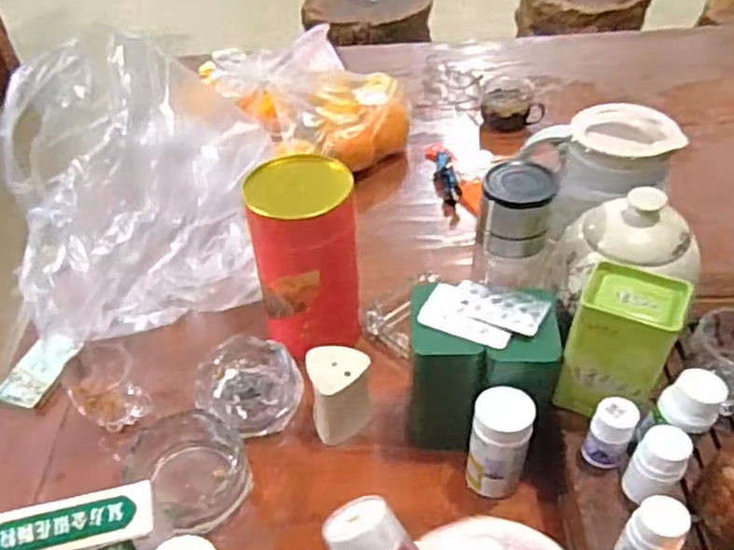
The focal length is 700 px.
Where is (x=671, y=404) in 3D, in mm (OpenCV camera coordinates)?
(237, 104, 549)

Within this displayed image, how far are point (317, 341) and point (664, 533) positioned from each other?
38.8 cm

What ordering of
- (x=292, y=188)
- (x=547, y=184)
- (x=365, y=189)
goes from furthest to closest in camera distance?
1. (x=365, y=189)
2. (x=292, y=188)
3. (x=547, y=184)

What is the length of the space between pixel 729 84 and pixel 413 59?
645 millimetres

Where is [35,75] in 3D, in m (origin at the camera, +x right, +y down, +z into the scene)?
(-0.376, -0.219, 0.826)

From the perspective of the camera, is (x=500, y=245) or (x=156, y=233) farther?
(x=156, y=233)

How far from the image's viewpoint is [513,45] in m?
1.31

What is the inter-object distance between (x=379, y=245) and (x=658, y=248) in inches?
15.97

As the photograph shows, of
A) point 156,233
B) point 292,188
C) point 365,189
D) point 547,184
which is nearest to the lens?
point 547,184

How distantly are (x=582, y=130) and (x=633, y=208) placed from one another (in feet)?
0.48

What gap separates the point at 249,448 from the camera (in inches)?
27.25

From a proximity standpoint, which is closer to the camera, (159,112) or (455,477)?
(455,477)

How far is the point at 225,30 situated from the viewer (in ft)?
7.81

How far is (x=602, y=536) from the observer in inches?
20.51

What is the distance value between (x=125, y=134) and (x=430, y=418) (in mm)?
428

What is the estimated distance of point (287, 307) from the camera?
2.390 feet

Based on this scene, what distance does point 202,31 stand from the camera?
2.39 m

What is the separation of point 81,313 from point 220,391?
0.18 meters

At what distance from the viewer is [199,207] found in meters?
0.82

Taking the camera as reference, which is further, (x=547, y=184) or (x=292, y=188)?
(x=292, y=188)

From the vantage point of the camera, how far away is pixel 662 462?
0.51 meters

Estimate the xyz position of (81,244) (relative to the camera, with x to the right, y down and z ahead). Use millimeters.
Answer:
(-294, -27, 721)

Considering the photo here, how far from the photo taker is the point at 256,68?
3.441ft
